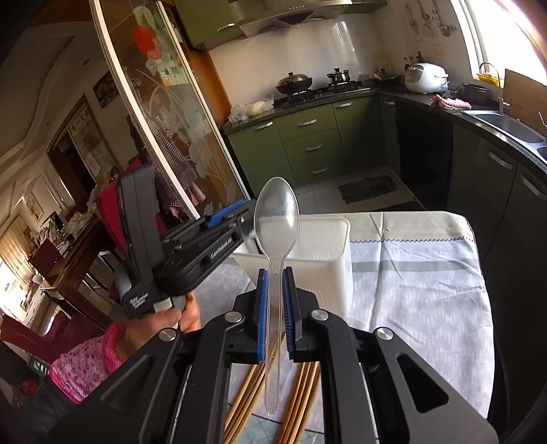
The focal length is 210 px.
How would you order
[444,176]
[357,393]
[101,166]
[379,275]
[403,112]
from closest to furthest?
[357,393] < [379,275] < [444,176] < [403,112] < [101,166]

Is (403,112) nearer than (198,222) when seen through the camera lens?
No

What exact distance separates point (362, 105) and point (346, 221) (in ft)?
5.142

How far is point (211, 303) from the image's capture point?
0.399 m

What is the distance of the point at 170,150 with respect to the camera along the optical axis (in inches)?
34.38

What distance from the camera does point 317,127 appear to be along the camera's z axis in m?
1.490

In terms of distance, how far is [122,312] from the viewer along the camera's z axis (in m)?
1.629

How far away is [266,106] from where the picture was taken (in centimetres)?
161.0

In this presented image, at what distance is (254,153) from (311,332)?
67.38 inches

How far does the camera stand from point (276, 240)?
129mm

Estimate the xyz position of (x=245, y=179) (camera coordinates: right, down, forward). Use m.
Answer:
(-0.231, -0.410, 1.851)

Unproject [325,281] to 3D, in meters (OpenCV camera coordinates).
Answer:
(0.058, 0.061, 0.219)

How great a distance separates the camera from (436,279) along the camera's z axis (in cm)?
26.1

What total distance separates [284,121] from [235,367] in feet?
5.191

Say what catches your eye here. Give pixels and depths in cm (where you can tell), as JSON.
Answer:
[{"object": "clear plastic spoon", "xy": [276, 219]}, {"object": "cloth-covered table", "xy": [427, 273], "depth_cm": 27.7}]

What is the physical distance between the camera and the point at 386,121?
4.265 feet

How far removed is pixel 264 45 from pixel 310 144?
112.4cm

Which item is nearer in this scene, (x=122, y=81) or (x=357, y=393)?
(x=357, y=393)
